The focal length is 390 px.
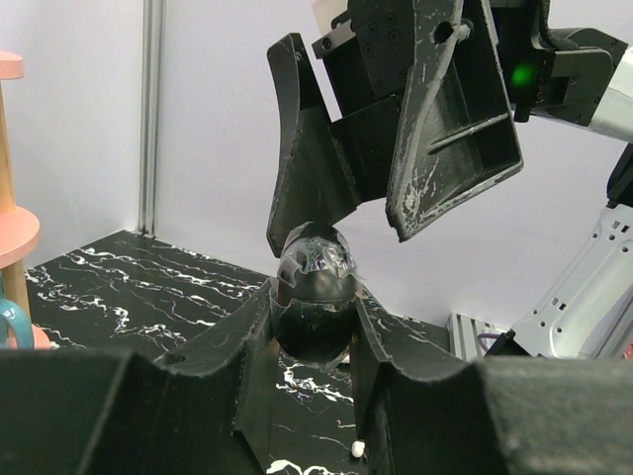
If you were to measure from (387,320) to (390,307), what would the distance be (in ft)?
2.53

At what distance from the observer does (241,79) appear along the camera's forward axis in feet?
2.51

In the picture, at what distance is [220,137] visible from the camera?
815 millimetres

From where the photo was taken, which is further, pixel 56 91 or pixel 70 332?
pixel 56 91

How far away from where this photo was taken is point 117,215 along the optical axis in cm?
84.3

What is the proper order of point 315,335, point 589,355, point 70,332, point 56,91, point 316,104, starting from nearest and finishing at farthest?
point 315,335
point 316,104
point 70,332
point 56,91
point 589,355

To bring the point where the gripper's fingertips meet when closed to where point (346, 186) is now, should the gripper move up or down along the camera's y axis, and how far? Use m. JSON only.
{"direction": "up", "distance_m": 0.049}

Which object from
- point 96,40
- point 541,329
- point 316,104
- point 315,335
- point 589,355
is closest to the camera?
point 315,335

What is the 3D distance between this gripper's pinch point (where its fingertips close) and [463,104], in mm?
103

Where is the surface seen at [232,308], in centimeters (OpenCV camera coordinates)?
(-15.0, 11.9, 68.1)

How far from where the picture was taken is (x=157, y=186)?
0.89 meters

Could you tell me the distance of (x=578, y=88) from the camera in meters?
0.25

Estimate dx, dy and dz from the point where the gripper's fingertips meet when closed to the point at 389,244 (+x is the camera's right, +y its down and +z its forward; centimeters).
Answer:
(15.1, -1.1, 65.6)

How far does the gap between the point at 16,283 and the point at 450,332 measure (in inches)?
27.80

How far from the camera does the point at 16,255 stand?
0.37 m

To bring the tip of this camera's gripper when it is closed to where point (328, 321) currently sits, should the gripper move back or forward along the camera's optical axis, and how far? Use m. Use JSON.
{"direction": "back", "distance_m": 0.044}

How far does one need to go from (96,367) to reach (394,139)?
7.41 inches

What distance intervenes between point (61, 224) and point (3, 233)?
359 millimetres

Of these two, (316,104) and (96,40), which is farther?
(96,40)

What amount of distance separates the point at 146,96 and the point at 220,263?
384mm

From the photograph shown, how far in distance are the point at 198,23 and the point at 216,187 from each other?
0.33m

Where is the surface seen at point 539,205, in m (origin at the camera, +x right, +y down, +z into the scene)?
(0.414, -0.067, 0.714)

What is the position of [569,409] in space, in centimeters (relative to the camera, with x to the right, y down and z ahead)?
(2.1, 1.4, 3.2)

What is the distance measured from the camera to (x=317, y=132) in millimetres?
199

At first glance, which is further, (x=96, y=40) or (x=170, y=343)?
(x=96, y=40)

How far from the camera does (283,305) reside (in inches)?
4.25

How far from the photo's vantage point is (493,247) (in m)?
0.76
